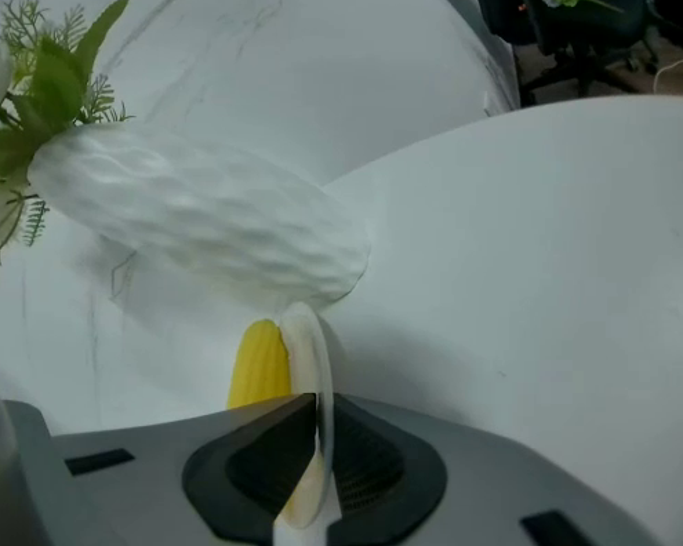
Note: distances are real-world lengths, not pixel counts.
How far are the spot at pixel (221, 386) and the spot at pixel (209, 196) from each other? approx 255 mm
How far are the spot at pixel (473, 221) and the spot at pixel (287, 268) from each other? Around 91 mm, point to point.
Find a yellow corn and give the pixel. (261, 364)
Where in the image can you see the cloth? I can't find the cloth in this picture.
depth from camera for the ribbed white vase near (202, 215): Estimated at 76 mm.
